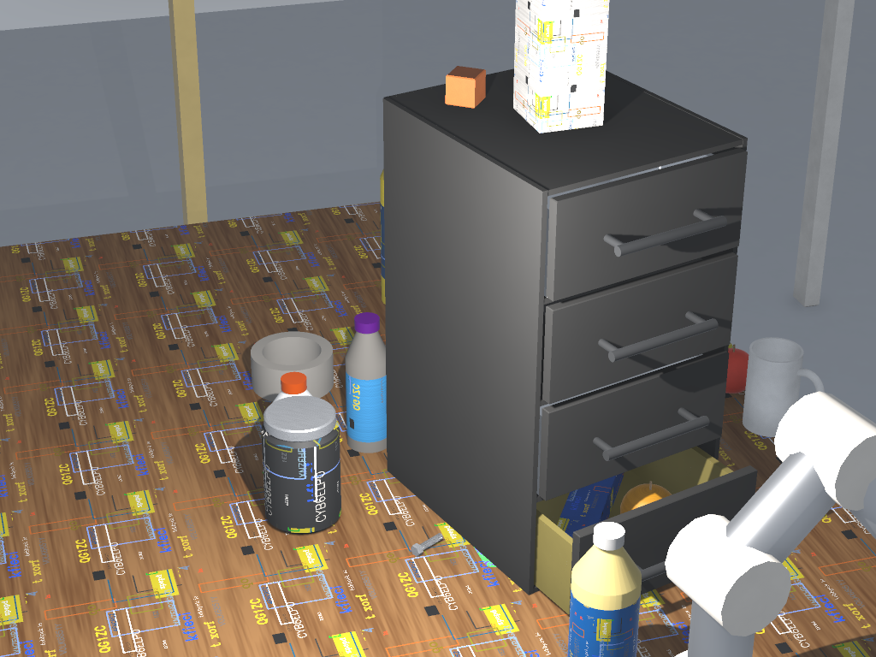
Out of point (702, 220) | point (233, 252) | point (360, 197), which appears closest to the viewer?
point (702, 220)

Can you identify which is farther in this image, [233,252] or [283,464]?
[233,252]

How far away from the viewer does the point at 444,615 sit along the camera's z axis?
6.173 ft

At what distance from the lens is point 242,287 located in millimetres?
2561

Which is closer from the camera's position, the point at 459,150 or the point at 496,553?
the point at 459,150

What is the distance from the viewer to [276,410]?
1986mm

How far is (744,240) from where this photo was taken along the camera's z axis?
4.78 meters

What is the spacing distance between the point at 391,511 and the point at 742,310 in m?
2.52

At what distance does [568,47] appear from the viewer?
1.79m

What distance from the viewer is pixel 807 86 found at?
5831 millimetres

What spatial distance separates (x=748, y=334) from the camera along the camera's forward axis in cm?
431.1

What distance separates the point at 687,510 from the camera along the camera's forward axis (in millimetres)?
1886

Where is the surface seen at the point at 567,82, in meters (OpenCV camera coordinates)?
(0.131, -0.249, 1.807)

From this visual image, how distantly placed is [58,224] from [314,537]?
303.1cm

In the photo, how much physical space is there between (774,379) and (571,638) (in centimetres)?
54.4

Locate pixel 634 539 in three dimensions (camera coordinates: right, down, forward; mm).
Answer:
(204, 220, 1858)

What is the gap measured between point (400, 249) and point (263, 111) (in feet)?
12.25
